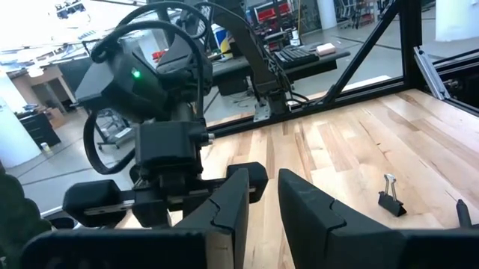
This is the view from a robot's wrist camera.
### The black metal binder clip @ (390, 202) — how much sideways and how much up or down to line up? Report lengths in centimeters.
Right 18.7 cm, down 13.7 cm

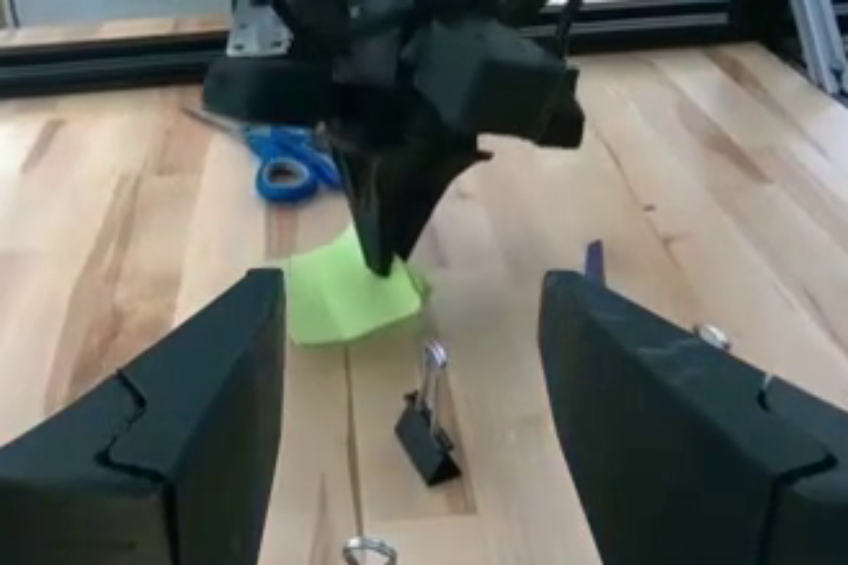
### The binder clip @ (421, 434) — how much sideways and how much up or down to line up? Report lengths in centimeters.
Right 2.3 cm, down 16.6 cm

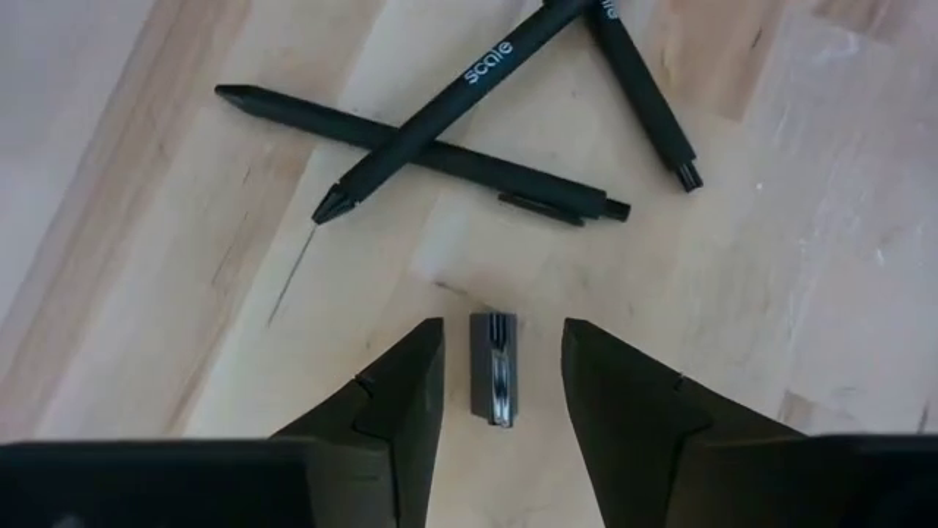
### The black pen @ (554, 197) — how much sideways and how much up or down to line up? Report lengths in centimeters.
Right 1.8 cm, up 2.1 cm

